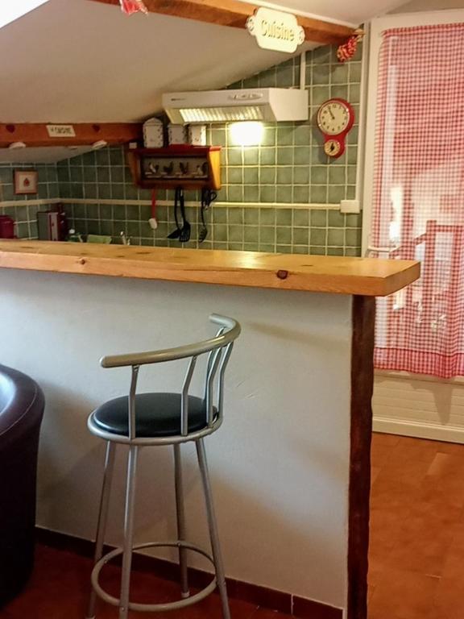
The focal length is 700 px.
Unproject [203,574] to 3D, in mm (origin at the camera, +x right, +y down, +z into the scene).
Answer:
(-101, 937, 2496)

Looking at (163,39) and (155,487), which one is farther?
(163,39)

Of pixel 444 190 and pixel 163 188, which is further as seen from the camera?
pixel 163 188

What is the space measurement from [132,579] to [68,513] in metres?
0.38

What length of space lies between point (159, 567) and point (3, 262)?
1.24m

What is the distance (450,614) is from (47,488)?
5.14ft

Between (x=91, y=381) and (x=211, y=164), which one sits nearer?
(x=91, y=381)

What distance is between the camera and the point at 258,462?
2.34m

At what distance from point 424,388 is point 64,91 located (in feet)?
8.25

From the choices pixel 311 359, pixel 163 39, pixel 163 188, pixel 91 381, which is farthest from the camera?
pixel 163 188

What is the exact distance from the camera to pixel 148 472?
2.55m

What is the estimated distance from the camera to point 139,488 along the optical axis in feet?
8.42

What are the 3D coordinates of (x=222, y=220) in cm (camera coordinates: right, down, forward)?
(-6, -55, 438)

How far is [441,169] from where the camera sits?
3.73m

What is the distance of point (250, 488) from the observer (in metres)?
2.36

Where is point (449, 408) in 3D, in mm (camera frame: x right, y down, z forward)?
(1237, 560, 4000)

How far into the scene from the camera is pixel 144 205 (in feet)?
15.1

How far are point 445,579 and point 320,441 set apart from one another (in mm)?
918

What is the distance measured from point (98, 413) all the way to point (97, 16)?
1.55 meters

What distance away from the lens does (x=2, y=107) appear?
3441mm

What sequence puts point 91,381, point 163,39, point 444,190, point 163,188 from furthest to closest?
point 163,188 > point 444,190 > point 163,39 > point 91,381

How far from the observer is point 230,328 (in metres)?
2.05

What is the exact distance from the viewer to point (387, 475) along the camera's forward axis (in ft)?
11.8
